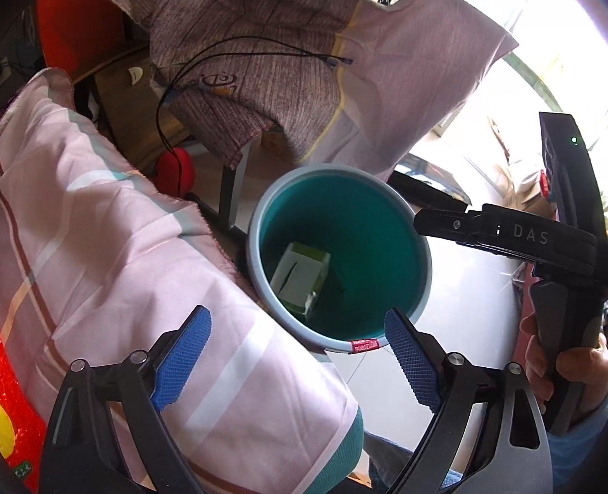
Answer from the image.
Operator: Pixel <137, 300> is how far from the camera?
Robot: 11.4 cm.
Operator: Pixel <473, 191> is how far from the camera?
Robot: 113.9 cm.
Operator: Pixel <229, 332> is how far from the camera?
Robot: 13.7 cm.
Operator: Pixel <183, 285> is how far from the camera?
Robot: 13.7 cm.
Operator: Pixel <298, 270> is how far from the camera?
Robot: 33.5 cm.
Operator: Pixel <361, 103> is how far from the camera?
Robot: 40.0 cm.
